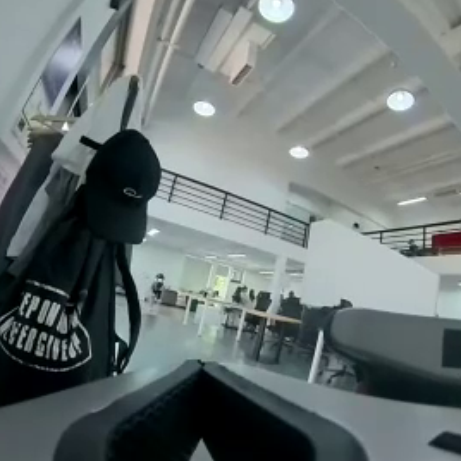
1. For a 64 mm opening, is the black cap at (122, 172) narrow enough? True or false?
false
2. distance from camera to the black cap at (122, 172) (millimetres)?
roughly 533 mm
